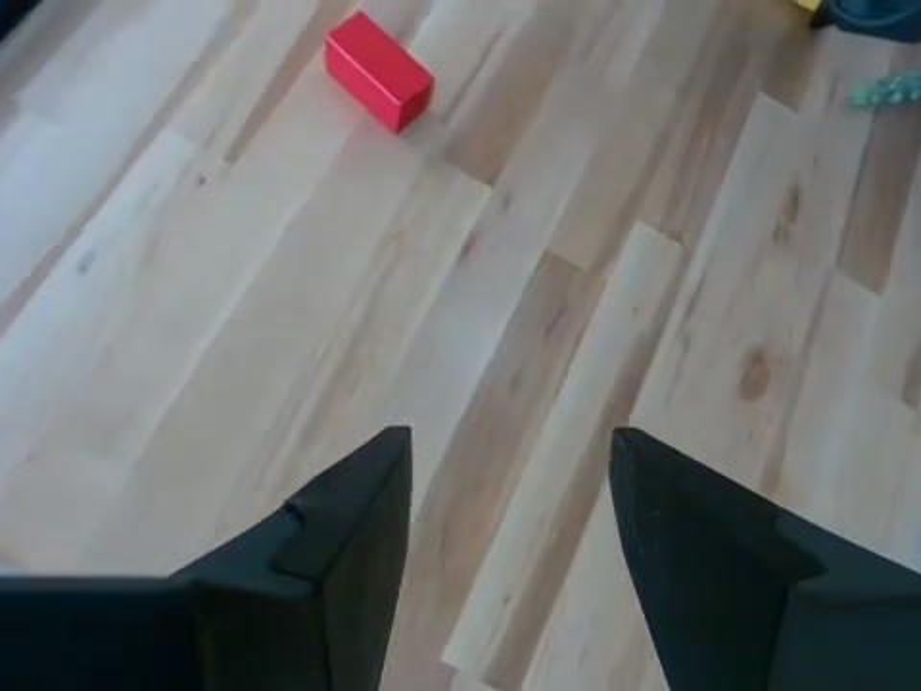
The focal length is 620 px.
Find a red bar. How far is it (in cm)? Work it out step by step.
Location: (377, 70)
Opposite edges: (352, 95), (400, 47)
Size in pixels = sqrt((400 - 352)**2 + (95 - 47)**2) = 68 px
Actual size ~ 3.9 cm
Depth = focal length * actual size / size in pixels = 620 * 3.9 / 68 = 35.6 cm
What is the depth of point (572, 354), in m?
0.36
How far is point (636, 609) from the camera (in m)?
0.34
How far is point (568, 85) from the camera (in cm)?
41.0
